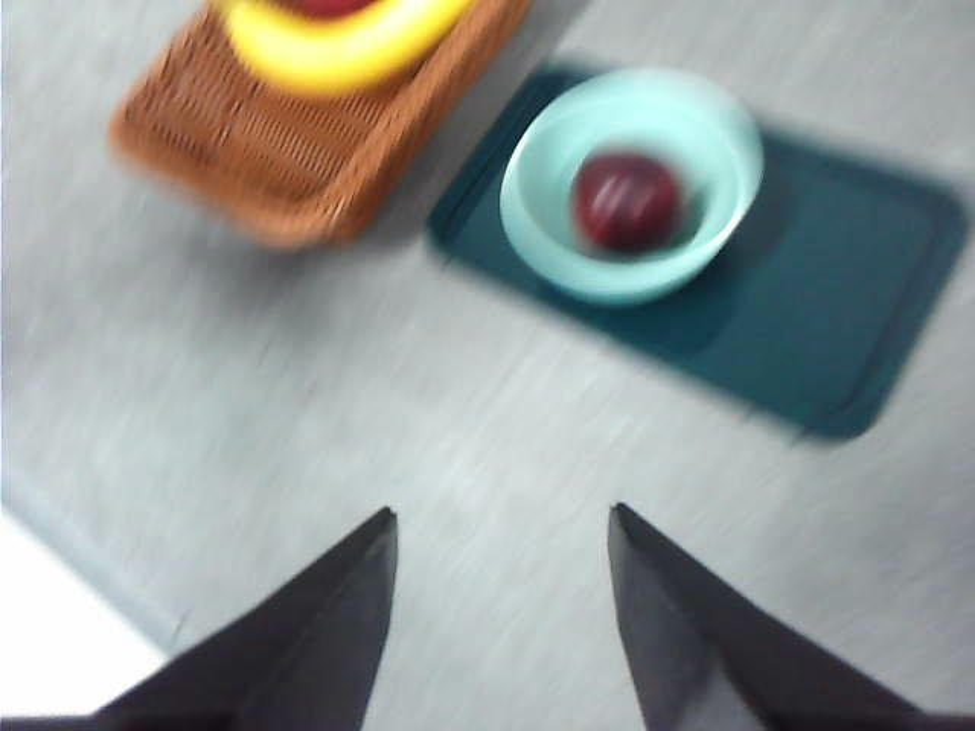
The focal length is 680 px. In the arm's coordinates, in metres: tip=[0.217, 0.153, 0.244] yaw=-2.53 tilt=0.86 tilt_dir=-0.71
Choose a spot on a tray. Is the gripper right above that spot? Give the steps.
Tray: at (853, 305)
Where the gripper would land: (627, 636)
Error right in the picture: about 0.124 m
Error up in the picture: about 0.152 m
Picture right, in the arm's axes = (cos(yaw), sin(yaw)) = (cos(-2.53), sin(-2.53)) = (-0.819, -0.574)
Picture up, in the arm's axes = (-sin(yaw), cos(yaw)) = (0.574, -0.819)
Move = error right * picture right + error up * picture up = 0.124 * (-0.819, -0.574) + 0.152 * (0.574, -0.819) = (-0.014, -0.196) m
Target = tip + move = (0.217, 0.153) + (-0.014, -0.196) = (0.203, -0.043) m
Distance to move = sqrt((-0.014)^2 + (-0.196)^2) = 0.196 m
Lined up (within 0.02 m)? 0.196 >= 0.02, so no
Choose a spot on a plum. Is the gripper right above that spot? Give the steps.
Plum: at (625, 201)
Where the gripper would land: (627, 636)
Error right in the picture: about 0.020 m
Error up in the picture: about 0.194 m
Picture right, in the arm's axes = (cos(yaw), sin(yaw)) = (cos(-2.53), sin(-2.53)) = (-0.819, -0.574)
Picture up, in the arm's axes = (-sin(yaw), cos(yaw)) = (0.574, -0.819)
Move = error right * picture right + error up * picture up = 0.020 * (-0.819, -0.574) + 0.194 * (0.574, -0.819) = (0.095, -0.170) m
Target = tip + move = (0.217, 0.153) + (0.095, -0.170) = (0.312, -0.017) m
Distance to move = sqrt(0.095^2 + (-0.170)^2) = 0.195 m
Lined up (within 0.02 m)? 0.195 >= 0.02, so no
